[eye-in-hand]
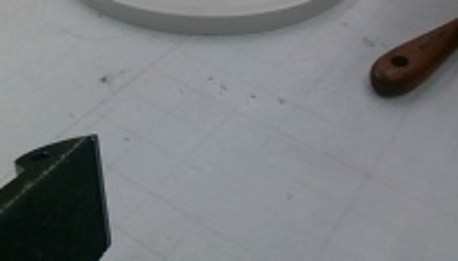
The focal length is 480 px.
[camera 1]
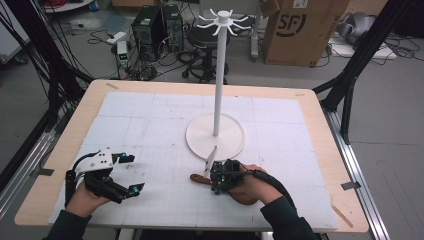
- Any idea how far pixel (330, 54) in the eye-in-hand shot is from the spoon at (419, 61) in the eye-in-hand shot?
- 5.0 centimetres
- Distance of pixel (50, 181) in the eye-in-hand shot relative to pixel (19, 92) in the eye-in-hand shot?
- 18.1 centimetres
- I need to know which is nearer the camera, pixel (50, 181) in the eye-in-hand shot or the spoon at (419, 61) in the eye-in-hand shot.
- Pixel (50, 181) in the eye-in-hand shot
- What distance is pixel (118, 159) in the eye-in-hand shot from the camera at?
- 21.3 centimetres
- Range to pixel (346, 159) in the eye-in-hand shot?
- 21.3 centimetres
